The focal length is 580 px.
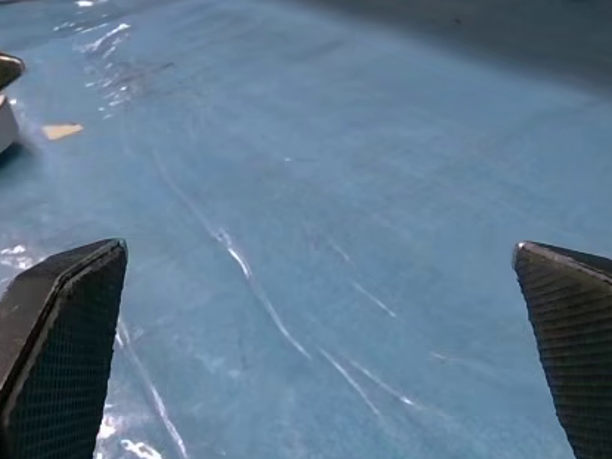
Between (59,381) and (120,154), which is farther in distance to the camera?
(120,154)

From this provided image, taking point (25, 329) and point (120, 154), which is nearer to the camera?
point (25, 329)

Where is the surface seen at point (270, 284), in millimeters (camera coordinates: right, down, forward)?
(-15, 23, 249)

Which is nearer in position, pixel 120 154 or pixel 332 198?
pixel 332 198

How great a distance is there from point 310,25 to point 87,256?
0.445 meters

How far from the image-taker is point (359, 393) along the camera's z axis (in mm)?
201

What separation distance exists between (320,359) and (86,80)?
347mm

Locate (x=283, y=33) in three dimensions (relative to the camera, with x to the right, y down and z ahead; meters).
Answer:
(-0.019, -0.166, 0.489)

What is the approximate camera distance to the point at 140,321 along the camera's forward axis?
0.782ft

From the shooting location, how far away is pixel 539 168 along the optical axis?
11.57 inches

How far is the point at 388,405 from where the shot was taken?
196 mm

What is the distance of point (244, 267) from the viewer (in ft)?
0.847

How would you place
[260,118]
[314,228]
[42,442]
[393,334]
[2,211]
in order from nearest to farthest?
[42,442] < [393,334] < [314,228] < [2,211] < [260,118]

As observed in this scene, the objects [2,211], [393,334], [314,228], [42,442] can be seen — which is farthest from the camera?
[2,211]

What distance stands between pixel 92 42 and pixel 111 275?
0.502 meters

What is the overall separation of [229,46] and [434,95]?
19.3 centimetres

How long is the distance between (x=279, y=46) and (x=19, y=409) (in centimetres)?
43.8

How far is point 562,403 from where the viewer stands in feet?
0.307

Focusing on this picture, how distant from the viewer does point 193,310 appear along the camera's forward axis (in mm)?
240

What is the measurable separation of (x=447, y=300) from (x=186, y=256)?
117 mm

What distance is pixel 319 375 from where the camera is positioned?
20.9 cm

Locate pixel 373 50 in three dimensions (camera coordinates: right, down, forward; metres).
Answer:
(0.050, -0.133, 0.437)

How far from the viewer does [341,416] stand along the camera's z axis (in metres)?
0.194
